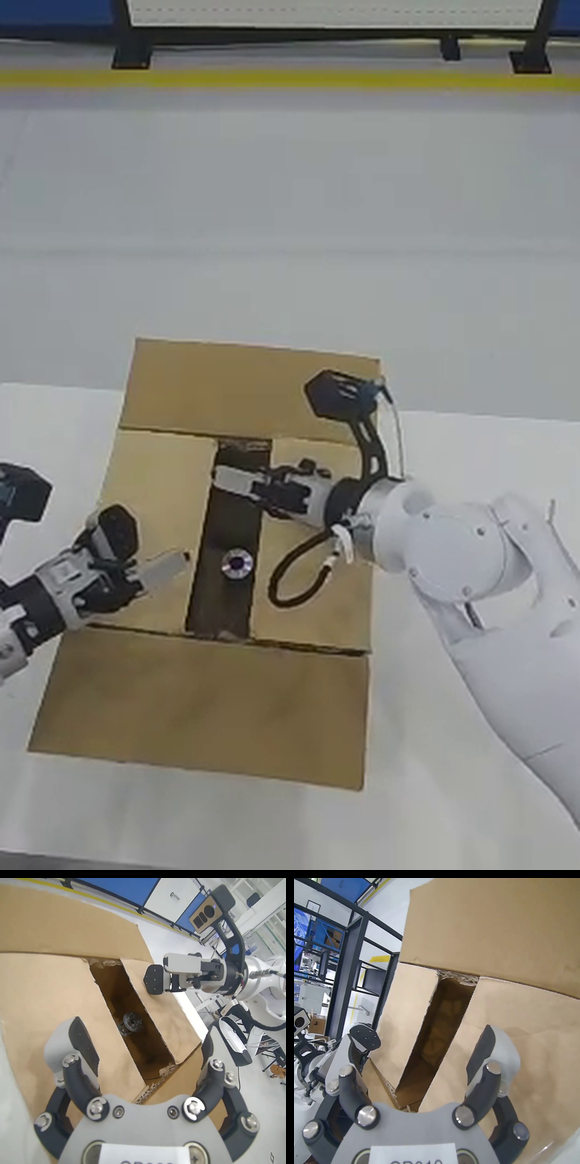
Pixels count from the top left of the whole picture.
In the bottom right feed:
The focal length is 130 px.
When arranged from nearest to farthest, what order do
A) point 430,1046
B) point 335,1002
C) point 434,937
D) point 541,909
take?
point 541,909 → point 434,937 → point 430,1046 → point 335,1002

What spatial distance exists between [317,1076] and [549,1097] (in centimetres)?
28.2

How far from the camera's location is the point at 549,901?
0.329 feet

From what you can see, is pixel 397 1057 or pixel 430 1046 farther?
pixel 430 1046

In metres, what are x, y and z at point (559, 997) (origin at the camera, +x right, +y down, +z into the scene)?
(0.093, -0.017, 0.103)

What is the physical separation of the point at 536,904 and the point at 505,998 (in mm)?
83

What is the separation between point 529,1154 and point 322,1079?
0.872 feet

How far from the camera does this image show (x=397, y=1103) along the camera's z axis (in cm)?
21.8

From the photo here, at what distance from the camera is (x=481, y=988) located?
0.14m

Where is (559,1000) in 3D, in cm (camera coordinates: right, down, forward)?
(9.2, -1.5, 10.3)

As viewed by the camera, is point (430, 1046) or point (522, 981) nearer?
point (522, 981)

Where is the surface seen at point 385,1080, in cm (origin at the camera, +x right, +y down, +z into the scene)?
(-10.4, 12.1, 25.2)

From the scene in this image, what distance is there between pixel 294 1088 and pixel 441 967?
1.177 ft

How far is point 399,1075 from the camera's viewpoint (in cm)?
22.8

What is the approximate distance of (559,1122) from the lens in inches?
3.73

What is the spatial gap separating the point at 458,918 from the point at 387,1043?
0.23 meters

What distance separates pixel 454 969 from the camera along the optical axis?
16.7cm

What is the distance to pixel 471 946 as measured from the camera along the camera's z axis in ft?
0.49

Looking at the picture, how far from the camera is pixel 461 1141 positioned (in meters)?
0.05

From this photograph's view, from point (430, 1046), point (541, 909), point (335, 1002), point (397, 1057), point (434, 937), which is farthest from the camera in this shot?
point (335, 1002)

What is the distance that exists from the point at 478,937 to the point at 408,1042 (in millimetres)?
177

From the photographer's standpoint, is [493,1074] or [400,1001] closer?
[493,1074]

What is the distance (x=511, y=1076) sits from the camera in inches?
3.17
